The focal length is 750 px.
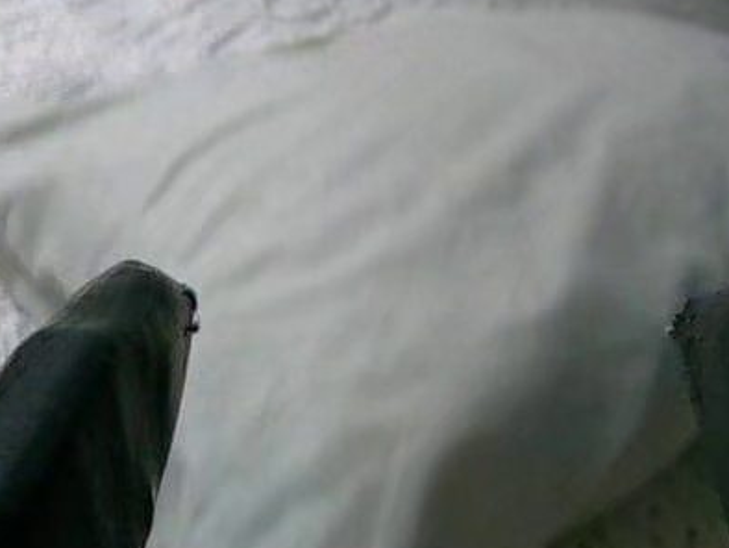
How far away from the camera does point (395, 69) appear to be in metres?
0.364

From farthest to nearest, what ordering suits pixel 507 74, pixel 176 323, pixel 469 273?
1. pixel 507 74
2. pixel 469 273
3. pixel 176 323

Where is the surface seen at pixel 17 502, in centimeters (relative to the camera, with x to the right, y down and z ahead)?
(-2.6, 1.7, 5.8)

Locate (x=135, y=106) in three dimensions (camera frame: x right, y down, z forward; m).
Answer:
(-0.111, -0.082, 0.371)

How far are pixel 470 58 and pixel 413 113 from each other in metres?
0.067

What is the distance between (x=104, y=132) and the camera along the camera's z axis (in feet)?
1.192

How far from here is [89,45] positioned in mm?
672

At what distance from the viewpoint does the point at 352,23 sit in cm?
82.1

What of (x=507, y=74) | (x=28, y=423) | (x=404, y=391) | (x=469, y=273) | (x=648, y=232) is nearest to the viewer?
(x=28, y=423)

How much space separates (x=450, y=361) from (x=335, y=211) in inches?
3.07

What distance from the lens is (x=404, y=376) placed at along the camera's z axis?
237 mm

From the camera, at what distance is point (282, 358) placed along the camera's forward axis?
9.51 inches

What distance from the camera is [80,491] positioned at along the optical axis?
0.219 ft

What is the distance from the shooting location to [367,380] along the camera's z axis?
0.770 ft

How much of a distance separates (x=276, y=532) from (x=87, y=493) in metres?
0.154

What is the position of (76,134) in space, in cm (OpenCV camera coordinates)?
(-14.2, -6.9, 37.5)

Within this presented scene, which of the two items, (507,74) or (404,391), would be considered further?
(507,74)

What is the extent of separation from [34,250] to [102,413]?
330mm

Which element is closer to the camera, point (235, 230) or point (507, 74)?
point (235, 230)

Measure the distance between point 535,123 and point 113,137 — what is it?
7.70 inches

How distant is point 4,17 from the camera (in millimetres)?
682

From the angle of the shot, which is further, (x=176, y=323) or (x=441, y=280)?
(x=441, y=280)

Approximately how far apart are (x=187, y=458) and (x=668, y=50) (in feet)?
1.177
